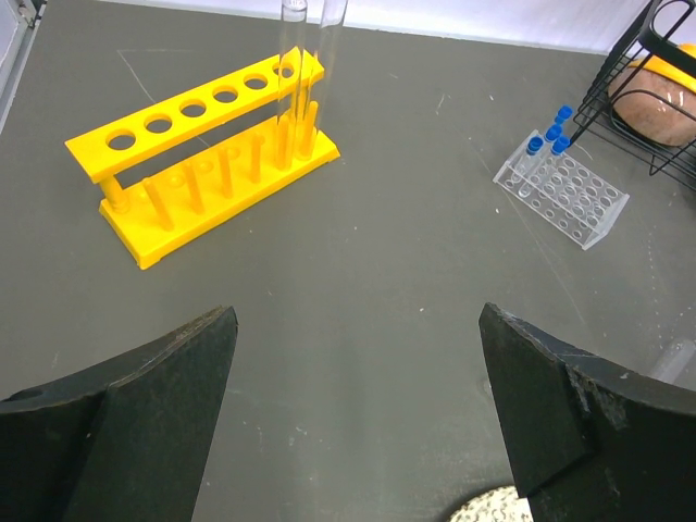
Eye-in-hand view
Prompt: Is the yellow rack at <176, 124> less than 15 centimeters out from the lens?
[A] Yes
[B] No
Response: [B] No

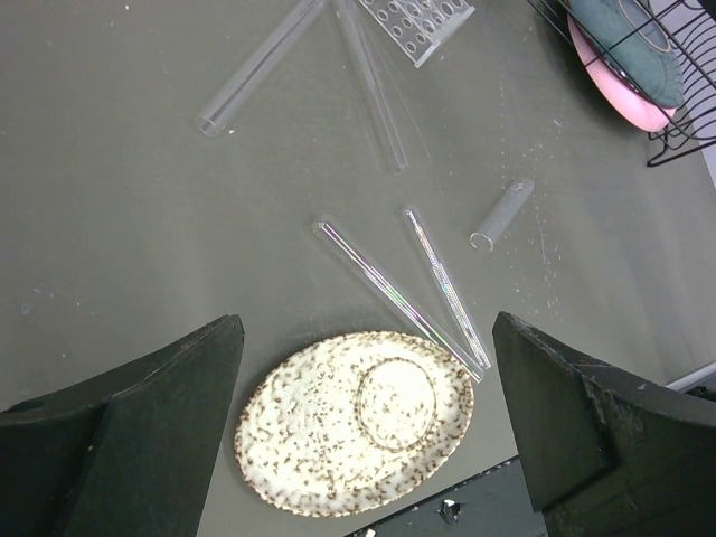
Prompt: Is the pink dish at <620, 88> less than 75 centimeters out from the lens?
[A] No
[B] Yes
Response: [B] Yes

